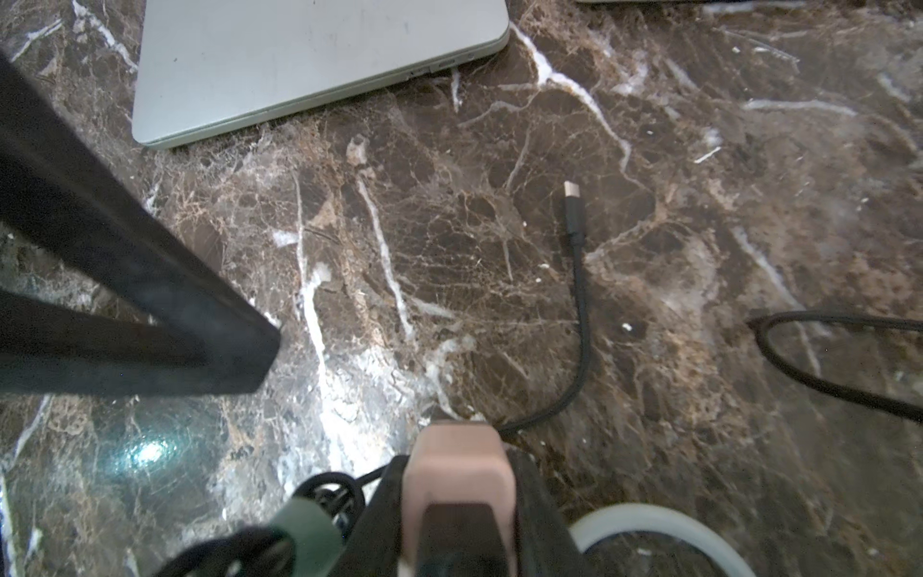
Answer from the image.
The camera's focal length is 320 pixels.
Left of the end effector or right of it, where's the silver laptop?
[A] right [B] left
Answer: B
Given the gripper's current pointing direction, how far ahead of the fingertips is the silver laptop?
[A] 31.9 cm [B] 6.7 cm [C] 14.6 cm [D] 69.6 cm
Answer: C
